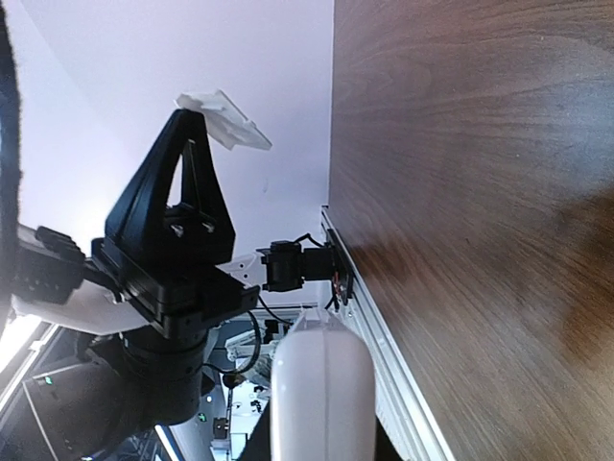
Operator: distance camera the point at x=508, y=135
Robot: Maybe 15.5 centimetres.
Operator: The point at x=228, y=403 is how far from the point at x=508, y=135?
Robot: Straight line: 440.8 centimetres.
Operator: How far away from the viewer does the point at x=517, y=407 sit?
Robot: Depth: 14.0 centimetres.
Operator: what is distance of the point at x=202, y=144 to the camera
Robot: It's 16.5 centimetres away.
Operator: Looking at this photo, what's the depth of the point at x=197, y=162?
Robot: The point at x=197, y=162 sits about 16.8 centimetres away.
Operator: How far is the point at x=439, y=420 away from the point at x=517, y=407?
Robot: Roughly 12.3 centimetres in a straight line.
